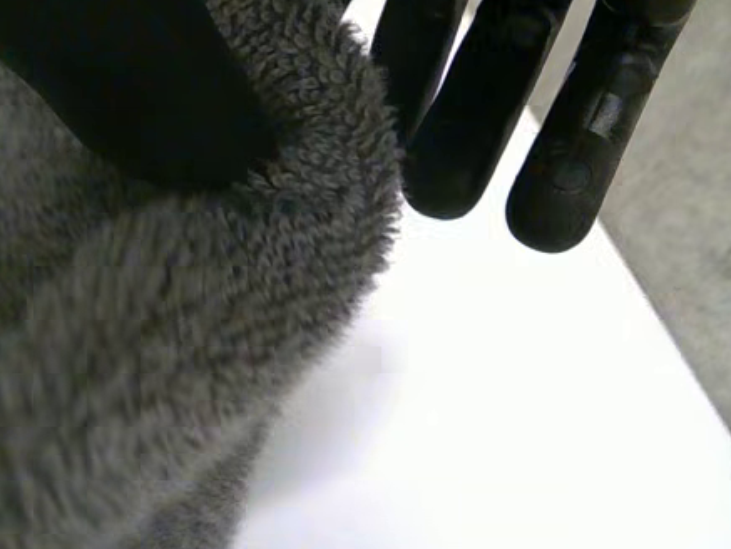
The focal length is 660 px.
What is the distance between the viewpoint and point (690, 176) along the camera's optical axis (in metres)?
0.531

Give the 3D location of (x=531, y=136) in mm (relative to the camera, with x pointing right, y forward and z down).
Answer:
(147, 583, -123)

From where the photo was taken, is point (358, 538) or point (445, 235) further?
point (445, 235)

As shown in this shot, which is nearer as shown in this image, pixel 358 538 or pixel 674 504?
pixel 358 538

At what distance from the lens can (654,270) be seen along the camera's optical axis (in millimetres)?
556

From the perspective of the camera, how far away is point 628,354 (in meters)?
0.477

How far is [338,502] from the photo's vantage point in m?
0.246

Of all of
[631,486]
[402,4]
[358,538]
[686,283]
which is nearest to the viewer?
[402,4]

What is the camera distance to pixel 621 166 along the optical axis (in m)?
0.566

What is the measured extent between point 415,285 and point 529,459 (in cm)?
10.4

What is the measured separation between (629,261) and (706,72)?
0.163 meters

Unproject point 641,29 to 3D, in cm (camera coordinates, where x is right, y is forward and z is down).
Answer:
(4.9, 11.4, -4.3)

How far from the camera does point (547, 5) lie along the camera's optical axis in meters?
0.127

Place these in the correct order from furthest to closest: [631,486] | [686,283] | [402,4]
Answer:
[686,283] > [631,486] > [402,4]

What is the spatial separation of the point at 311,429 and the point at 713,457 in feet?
1.182

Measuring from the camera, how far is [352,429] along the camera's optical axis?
0.270 metres

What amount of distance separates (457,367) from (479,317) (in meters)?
0.046

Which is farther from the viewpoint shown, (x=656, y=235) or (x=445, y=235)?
(x=656, y=235)

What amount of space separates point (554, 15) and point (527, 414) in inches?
10.42

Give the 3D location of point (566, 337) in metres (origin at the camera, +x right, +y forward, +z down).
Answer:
(0.128, 0.427, 0.040)

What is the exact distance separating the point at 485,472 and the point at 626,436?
0.483 ft

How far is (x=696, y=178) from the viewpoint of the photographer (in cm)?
52.7

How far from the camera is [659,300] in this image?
21.82 inches
